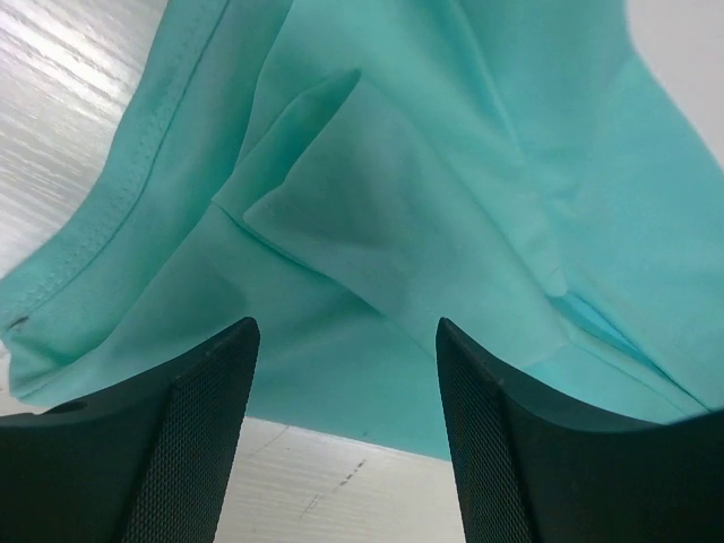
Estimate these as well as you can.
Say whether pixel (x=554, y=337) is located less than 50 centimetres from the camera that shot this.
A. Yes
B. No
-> A
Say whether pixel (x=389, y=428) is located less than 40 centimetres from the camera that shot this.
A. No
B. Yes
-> B
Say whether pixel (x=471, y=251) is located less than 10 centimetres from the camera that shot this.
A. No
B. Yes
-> A
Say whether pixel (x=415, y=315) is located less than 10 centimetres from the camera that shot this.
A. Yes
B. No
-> B
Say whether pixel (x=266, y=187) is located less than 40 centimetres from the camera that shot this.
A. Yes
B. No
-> A
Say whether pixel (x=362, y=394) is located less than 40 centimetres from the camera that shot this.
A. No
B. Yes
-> B
